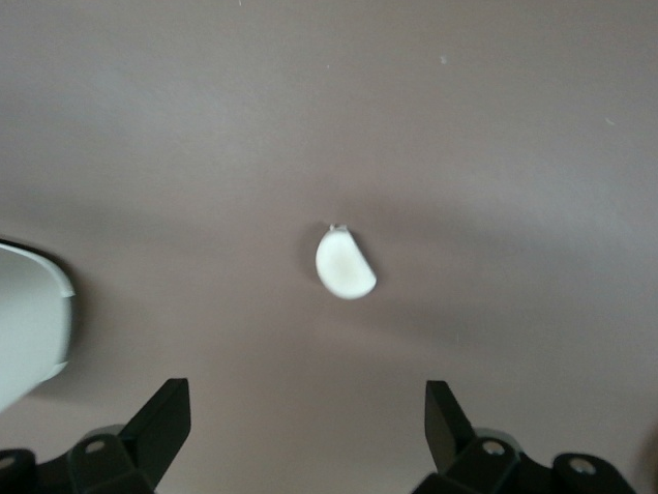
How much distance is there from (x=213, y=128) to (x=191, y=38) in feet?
0.246

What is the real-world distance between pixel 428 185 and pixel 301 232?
0.124m

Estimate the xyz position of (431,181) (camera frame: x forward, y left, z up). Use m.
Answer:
(0.365, -0.094, 0.059)

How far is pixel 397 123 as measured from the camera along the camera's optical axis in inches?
13.98

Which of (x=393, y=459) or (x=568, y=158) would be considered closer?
(x=568, y=158)

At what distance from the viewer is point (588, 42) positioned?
343 millimetres

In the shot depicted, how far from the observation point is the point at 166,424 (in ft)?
0.428

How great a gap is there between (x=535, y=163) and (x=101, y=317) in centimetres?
43.5

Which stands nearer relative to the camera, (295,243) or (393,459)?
(295,243)

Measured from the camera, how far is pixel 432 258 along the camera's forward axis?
37.9cm

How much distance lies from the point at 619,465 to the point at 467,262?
28.9cm

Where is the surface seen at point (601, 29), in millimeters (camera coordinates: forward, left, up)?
(341, -233, 186)

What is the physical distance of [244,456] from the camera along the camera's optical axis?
1.376ft

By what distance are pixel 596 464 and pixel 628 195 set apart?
363mm

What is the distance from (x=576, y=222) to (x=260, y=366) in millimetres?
335

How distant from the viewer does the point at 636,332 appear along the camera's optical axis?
0.395 metres

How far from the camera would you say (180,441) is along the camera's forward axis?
144mm

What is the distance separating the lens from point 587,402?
41.0cm

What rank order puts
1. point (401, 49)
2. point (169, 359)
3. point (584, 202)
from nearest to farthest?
point (401, 49)
point (584, 202)
point (169, 359)

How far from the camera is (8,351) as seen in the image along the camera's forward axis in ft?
1.024

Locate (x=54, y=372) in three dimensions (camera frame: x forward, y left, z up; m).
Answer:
(0.382, 0.264, -0.120)

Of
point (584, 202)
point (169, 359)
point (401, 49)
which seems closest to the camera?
point (401, 49)

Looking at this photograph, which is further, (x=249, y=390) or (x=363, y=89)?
(x=249, y=390)
